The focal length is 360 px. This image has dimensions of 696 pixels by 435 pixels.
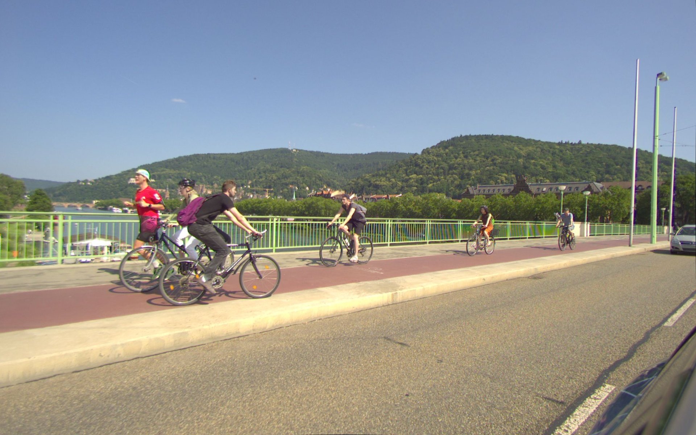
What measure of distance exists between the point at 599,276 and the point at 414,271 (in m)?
5.71

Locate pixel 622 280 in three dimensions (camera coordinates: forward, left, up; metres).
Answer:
(9.22, -7.15, -1.64)

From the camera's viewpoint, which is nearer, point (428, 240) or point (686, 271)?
point (686, 271)

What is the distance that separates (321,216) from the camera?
11.7 m

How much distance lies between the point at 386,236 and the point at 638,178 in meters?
15.6

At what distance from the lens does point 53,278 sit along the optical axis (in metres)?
6.20

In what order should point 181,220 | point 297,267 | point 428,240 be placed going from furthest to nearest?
point 428,240 > point 297,267 > point 181,220

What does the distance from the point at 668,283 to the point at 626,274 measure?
1.38 meters

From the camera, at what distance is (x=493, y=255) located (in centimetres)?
1228

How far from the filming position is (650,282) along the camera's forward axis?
8.74 meters

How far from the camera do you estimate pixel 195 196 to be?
16.1 feet

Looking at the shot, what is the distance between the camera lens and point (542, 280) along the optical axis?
886cm

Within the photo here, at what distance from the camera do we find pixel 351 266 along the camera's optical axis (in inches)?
341

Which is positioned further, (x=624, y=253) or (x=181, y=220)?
(x=624, y=253)

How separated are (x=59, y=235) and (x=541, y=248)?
16091mm

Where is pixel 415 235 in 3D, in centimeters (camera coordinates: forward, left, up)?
(1475, -297, -86)

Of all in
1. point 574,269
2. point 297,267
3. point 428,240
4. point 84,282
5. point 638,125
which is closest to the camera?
point 84,282

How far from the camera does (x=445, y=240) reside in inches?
643

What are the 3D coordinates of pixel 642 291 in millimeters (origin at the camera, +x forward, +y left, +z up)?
(7540, -6279, -1588)

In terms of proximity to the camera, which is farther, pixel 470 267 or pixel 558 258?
pixel 558 258

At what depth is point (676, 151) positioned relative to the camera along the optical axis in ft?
89.2

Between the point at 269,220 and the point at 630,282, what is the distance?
371 inches

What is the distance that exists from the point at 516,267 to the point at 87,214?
1036 centimetres
